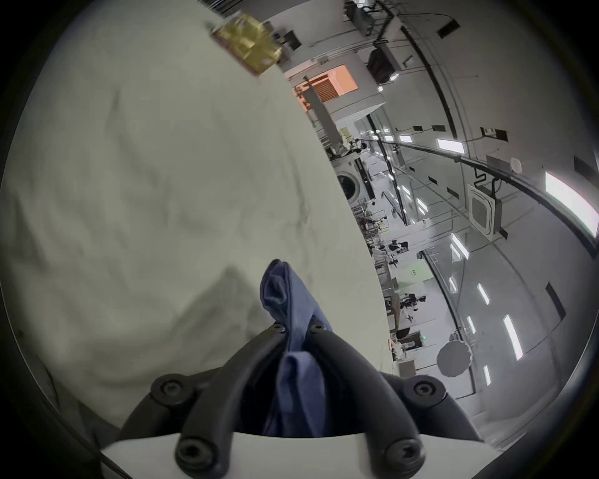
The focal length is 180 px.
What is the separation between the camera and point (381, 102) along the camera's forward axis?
4.777 meters

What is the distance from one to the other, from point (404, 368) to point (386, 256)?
3.455 m

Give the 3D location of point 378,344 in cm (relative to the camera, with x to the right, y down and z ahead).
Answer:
(31.2, 41.5, 57.7)

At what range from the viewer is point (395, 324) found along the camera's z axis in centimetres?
249.6

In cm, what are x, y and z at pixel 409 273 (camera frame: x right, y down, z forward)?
(376.5, 115.7, 528.1)

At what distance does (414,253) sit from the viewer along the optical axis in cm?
694.9

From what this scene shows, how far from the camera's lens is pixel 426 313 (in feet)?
12.931

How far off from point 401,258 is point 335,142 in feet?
23.687

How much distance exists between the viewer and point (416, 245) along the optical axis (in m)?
6.757

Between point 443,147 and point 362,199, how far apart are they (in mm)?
3752

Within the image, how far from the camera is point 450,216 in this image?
5.821 metres

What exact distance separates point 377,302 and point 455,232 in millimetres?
8390

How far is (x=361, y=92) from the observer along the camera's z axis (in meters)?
4.668

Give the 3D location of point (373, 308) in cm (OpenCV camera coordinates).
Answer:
(31.5, 29.6, 68.1)

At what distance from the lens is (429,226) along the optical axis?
6239 mm

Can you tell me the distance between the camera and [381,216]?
8365mm
